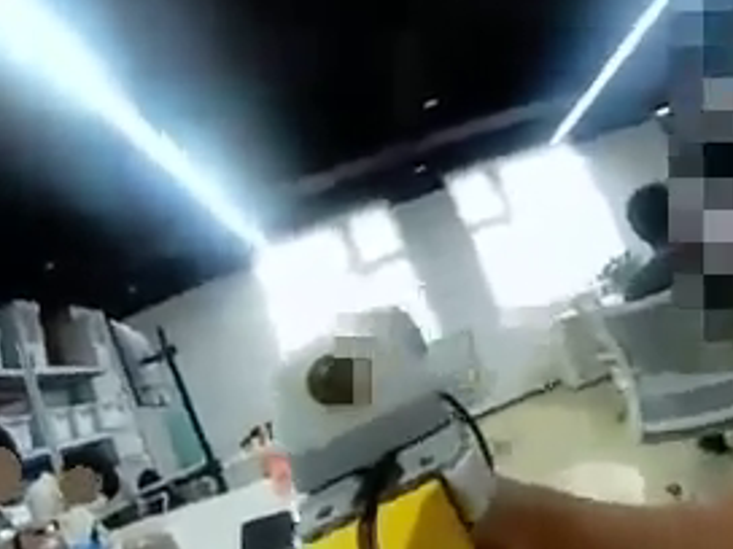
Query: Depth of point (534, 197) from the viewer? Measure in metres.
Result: 4.731 metres.
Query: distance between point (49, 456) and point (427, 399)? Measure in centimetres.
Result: 365.2 centimetres.
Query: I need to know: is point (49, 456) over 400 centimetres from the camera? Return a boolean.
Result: False
